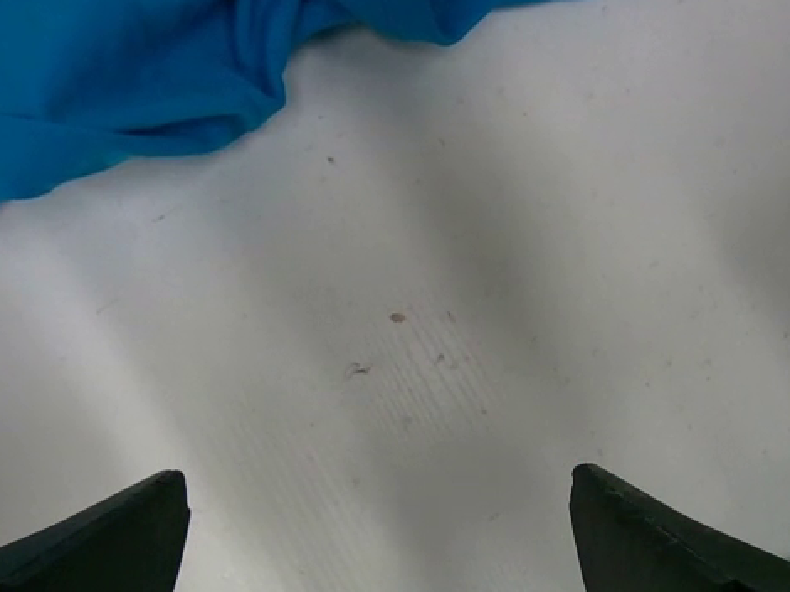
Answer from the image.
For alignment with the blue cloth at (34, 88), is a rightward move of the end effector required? No
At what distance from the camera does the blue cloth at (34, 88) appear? Around 0.186 meters
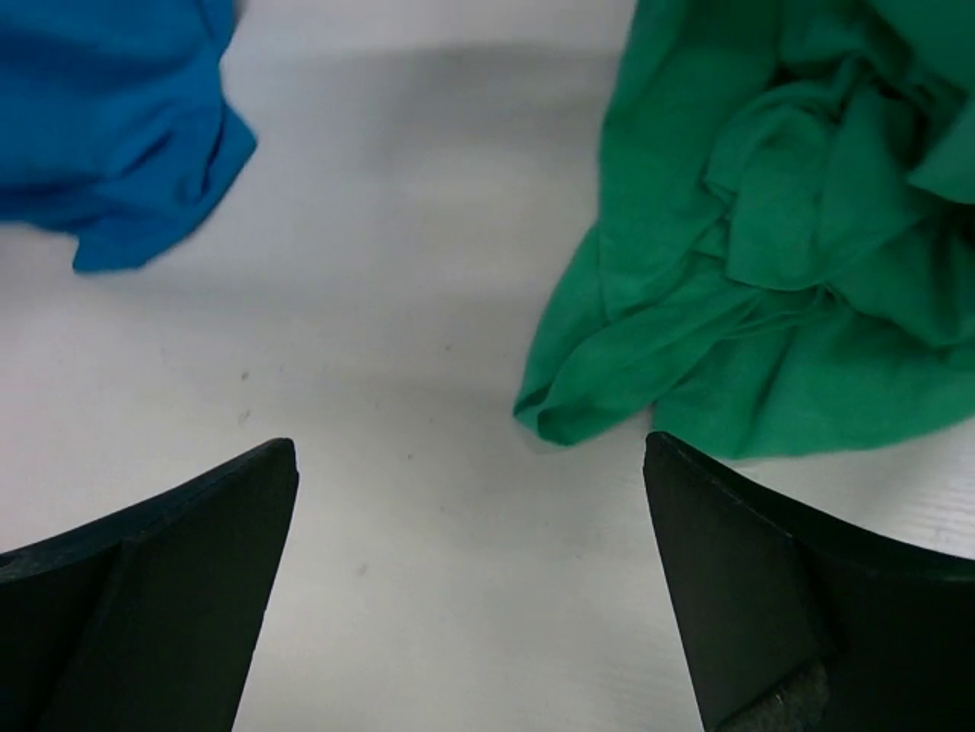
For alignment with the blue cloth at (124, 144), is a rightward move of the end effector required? No
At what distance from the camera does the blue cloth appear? Around 0.426 meters
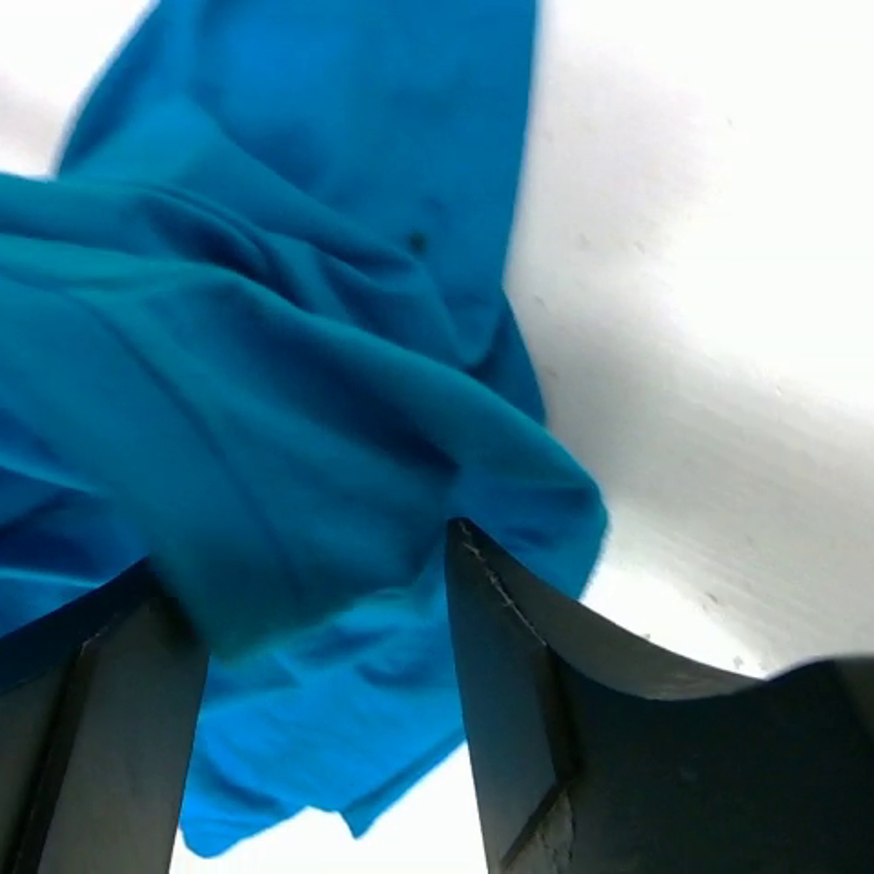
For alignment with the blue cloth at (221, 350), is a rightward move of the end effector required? No
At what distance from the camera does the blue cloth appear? Around 0.139 meters
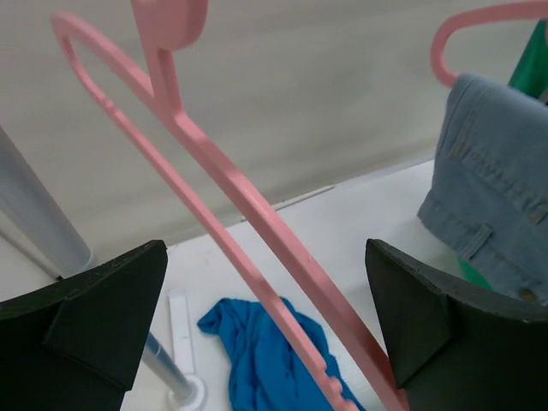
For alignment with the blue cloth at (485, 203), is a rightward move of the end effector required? Yes
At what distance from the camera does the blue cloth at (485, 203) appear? Around 0.371 meters
